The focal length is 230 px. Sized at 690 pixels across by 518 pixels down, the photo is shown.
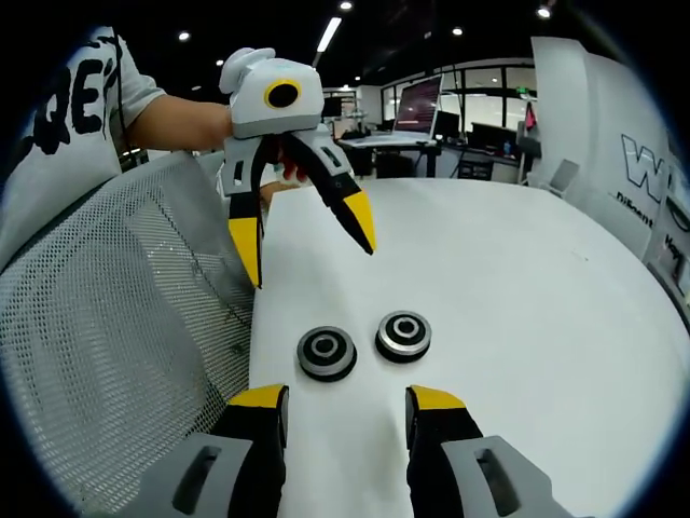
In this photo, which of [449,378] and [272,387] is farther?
[449,378]

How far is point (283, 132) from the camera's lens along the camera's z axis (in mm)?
162

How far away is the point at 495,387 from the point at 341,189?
0.198m

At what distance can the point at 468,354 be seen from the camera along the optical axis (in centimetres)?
16.4

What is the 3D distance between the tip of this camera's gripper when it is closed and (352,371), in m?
0.038

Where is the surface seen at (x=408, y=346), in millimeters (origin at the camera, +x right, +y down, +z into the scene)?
(43, 53, 156)

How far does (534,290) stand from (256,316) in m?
0.323

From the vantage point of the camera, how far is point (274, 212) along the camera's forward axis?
1.390 feet

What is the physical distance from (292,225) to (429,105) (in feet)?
1.859

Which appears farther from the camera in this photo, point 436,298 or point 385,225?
point 385,225

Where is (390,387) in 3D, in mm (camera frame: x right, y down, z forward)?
(31, 83, 149)

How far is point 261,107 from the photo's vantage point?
0.409ft

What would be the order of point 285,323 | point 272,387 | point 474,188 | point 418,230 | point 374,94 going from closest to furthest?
1. point 272,387
2. point 285,323
3. point 418,230
4. point 474,188
5. point 374,94

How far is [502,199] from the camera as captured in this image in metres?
0.487

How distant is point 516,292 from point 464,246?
0.348 ft

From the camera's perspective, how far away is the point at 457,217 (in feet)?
1.234

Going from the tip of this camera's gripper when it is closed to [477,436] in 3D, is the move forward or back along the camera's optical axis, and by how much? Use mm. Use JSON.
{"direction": "back", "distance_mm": 72}

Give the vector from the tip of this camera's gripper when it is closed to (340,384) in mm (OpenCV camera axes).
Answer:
(-10, 19, 28)

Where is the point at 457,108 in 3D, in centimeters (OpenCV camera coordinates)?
(182.0, -275.3, 273.6)

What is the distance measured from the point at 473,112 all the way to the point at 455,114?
126.6 cm

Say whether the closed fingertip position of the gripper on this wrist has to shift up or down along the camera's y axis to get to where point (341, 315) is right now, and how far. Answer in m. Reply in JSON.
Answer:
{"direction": "up", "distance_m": 0.023}

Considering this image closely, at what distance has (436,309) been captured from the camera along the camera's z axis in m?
0.207

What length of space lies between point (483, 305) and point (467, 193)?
0.408 m

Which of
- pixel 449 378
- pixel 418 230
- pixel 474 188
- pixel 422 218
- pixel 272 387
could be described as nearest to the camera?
pixel 272 387

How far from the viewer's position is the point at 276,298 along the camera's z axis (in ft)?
0.748

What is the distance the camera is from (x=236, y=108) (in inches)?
4.67

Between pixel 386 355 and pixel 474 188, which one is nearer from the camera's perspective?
pixel 386 355
